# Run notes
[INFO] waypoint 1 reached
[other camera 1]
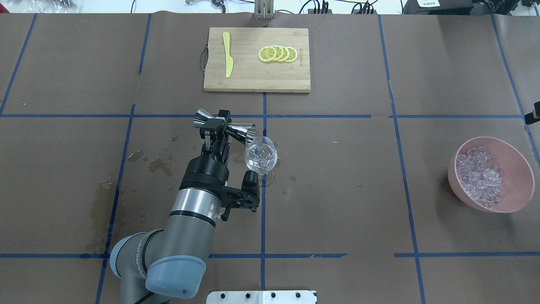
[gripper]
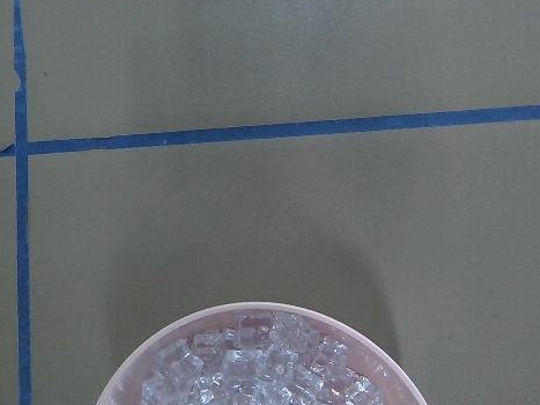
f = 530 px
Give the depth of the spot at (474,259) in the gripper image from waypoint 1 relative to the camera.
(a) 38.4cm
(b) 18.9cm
a
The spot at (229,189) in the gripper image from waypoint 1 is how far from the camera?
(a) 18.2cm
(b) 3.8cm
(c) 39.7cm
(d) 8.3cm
c
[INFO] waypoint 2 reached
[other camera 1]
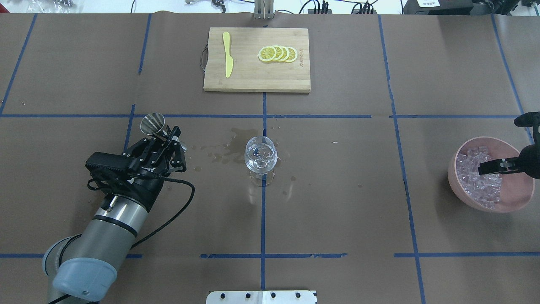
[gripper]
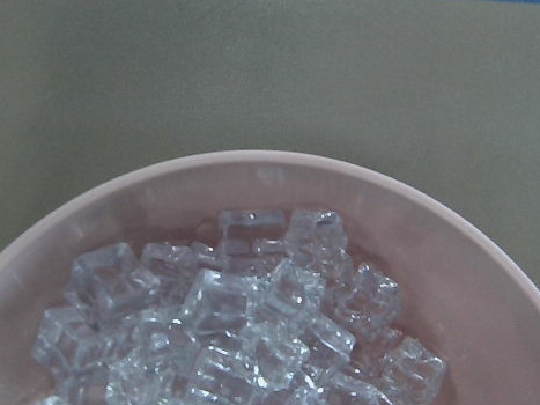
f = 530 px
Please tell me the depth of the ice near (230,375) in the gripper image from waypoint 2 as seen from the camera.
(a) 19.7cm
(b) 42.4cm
a
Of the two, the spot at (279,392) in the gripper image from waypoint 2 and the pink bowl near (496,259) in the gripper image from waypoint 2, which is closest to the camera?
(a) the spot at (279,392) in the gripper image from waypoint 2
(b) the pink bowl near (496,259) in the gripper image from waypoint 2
b
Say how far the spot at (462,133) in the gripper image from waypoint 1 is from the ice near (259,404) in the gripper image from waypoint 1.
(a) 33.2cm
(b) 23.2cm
b
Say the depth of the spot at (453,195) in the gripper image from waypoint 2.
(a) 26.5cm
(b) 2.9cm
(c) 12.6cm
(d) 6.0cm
a
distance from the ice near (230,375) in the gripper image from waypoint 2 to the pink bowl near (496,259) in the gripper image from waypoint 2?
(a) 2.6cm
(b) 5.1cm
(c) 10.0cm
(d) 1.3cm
c
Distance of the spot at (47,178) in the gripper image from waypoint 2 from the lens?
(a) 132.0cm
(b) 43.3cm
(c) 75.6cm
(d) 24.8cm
d
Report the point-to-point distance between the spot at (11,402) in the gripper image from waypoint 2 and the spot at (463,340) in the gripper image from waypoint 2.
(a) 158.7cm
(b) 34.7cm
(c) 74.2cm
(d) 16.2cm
d
